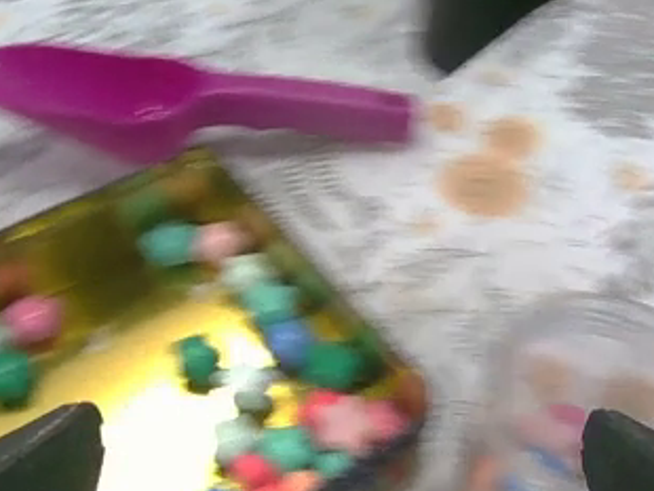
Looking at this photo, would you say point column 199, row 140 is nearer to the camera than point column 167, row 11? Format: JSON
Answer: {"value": true}
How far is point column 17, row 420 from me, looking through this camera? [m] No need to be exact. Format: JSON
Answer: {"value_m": 0.34}
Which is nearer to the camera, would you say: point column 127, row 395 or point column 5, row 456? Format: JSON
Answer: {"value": "point column 5, row 456"}
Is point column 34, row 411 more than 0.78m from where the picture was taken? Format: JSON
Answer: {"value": false}
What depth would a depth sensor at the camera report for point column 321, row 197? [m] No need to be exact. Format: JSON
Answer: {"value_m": 0.43}
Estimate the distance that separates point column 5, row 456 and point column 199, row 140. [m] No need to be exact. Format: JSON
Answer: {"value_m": 0.35}
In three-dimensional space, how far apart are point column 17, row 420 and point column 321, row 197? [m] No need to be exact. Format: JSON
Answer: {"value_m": 0.18}
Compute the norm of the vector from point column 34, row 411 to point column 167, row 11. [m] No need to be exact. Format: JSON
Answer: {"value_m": 0.29}
